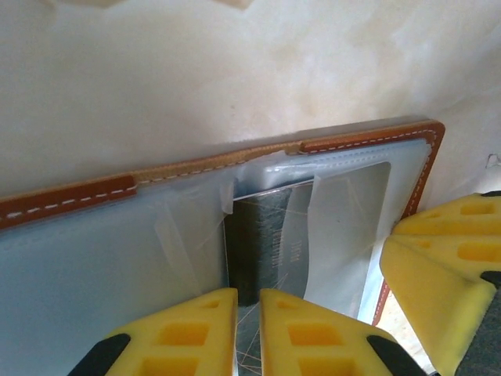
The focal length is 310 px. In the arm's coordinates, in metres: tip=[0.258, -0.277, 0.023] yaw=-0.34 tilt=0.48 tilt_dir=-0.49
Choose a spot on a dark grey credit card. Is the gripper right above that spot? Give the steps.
Dark grey credit card: pixel (270, 236)
Going straight down, the gripper lands at: (245, 298)
Error right in the picture ≈ 0.008 m
Error up in the picture ≈ 0.021 m
Picture right, in the arm's axes = (cos(yaw), sin(yaw)) = (cos(-0.34), sin(-0.34)) = (0.943, -0.333)
Picture up, in the arm's axes = (-sin(yaw), cos(yaw)) = (0.333, 0.943)
Move = error right · picture right + error up · picture up = 0.008 · (0.943, -0.333) + 0.021 · (0.333, 0.943) = (0.015, 0.017) m
New position = tip + move = (0.258, -0.277) + (0.015, 0.017) = (0.273, -0.260) m
Distance to move = √(0.015² + 0.017²) = 0.023 m
Lined up (within 0.02 m)? 0.023 ≥ 0.02, so no
